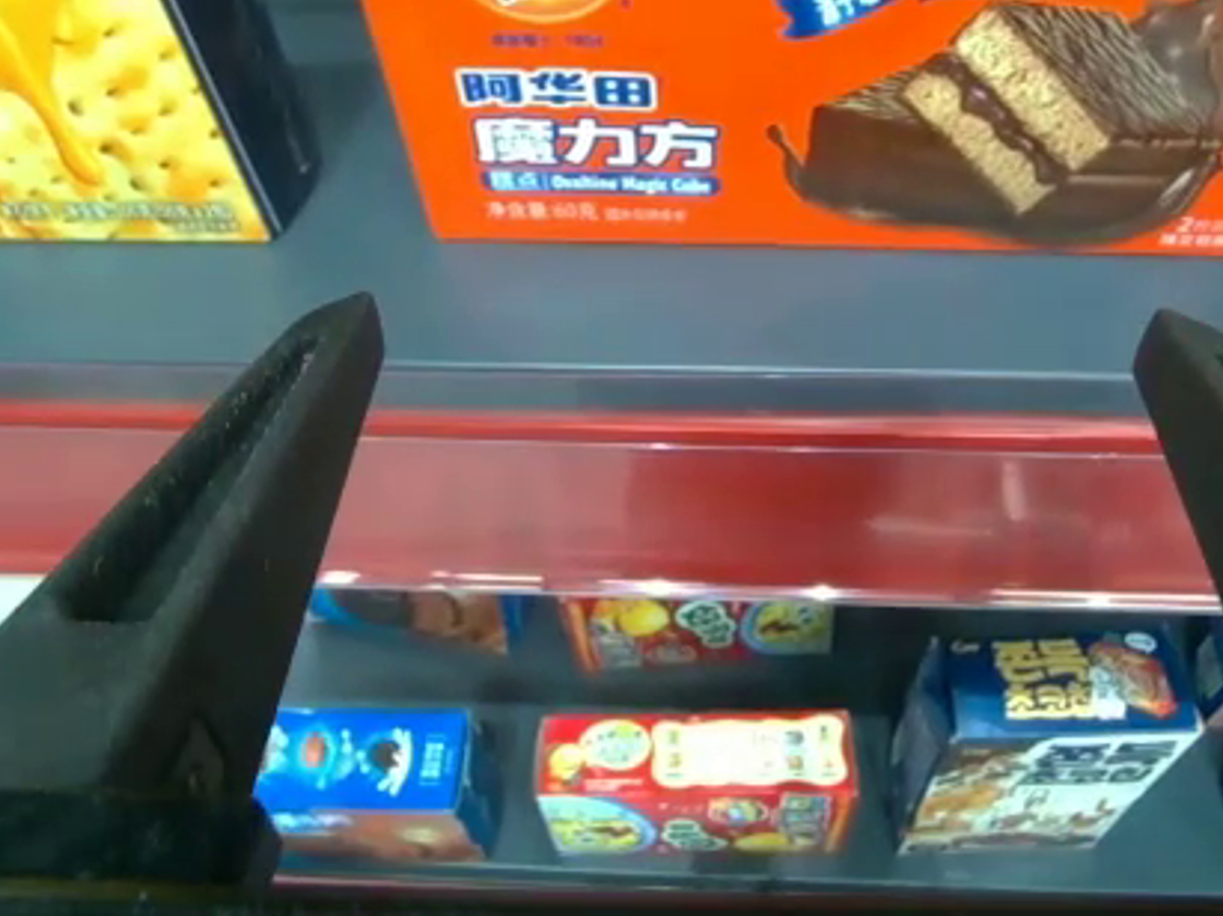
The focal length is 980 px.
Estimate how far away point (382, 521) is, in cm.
20.6
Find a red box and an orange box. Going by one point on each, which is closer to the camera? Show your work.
Red box: at (724, 780), depth ~ 45.1 cm
Orange box: at (968, 49), depth ~ 19.9 cm
Comparison: 19.9 < 45.1
Closer to the camera: orange box
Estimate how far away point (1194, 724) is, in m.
0.398
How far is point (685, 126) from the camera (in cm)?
21.5
